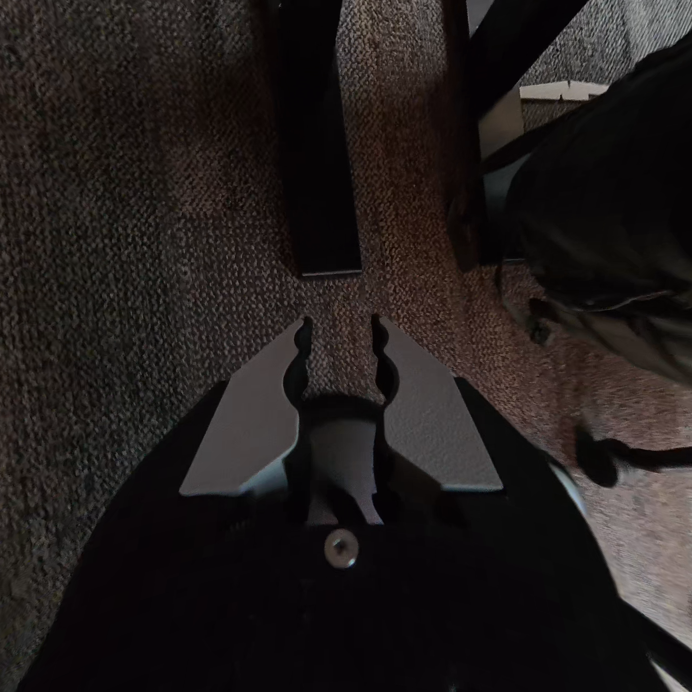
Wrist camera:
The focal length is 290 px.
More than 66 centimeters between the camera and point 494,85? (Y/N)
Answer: N
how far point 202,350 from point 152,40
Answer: A string stretched from point 202,350 to point 152,40 would measure 36.4 centimeters.
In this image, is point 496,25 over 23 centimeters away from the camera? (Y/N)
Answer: Y
